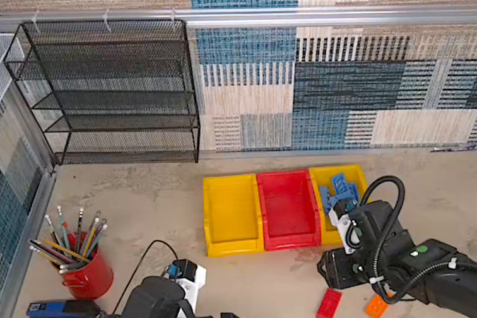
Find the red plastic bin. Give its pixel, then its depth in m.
(296, 210), 1.132 m
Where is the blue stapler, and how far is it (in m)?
(38, 312), 0.924 m
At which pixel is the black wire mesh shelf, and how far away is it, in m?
(96, 92), 1.124 m
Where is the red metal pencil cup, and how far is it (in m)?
(86, 284), 0.913 m
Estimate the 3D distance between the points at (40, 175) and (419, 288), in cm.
102.1
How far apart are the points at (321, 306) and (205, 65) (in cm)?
58.3
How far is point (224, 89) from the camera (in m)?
1.124
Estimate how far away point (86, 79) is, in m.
1.095
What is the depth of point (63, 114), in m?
1.125
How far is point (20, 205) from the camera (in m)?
1.141
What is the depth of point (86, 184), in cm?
119.0
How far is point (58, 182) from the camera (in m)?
1.198
